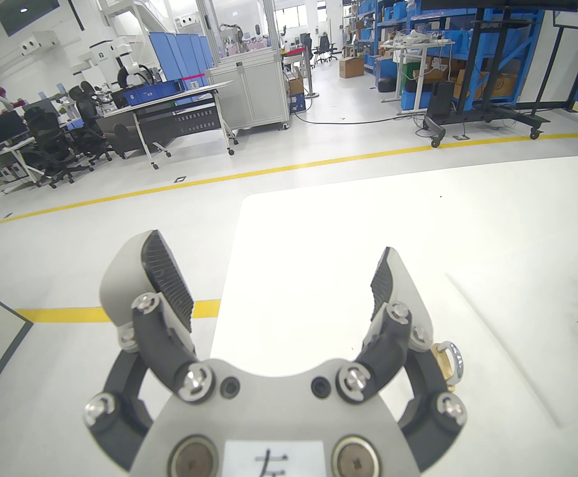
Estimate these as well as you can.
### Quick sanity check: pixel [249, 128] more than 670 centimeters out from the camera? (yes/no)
no

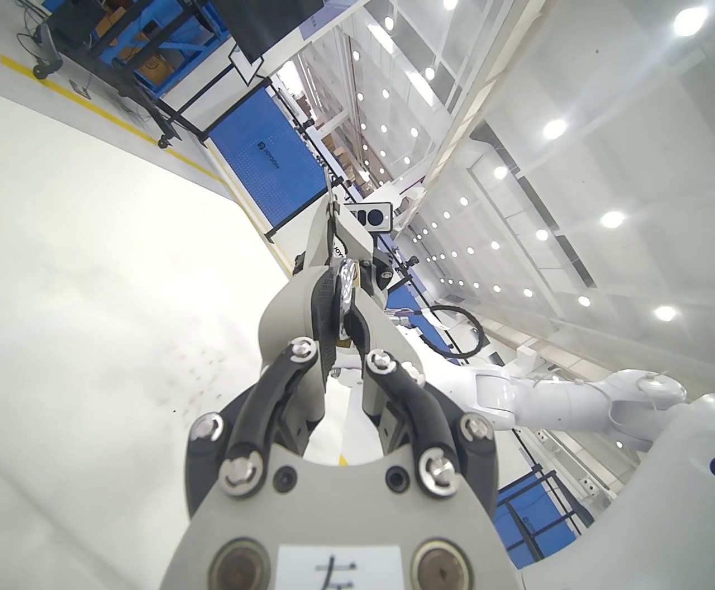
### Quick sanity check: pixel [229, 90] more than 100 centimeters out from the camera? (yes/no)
yes

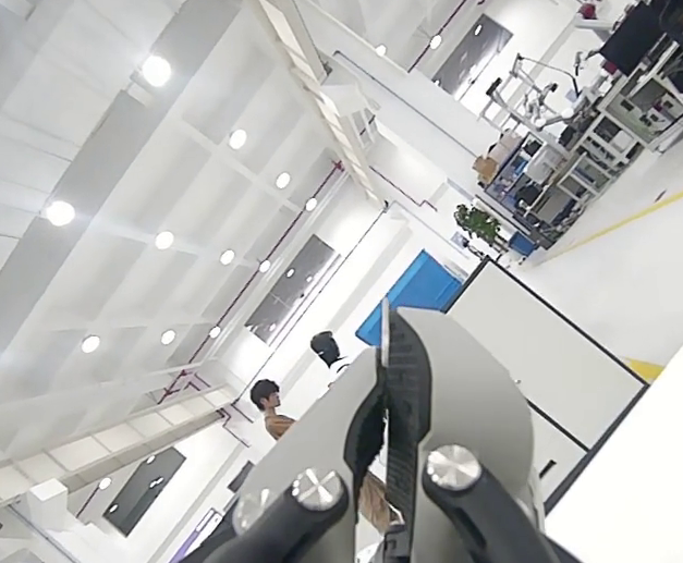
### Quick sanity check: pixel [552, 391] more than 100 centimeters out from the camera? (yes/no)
yes

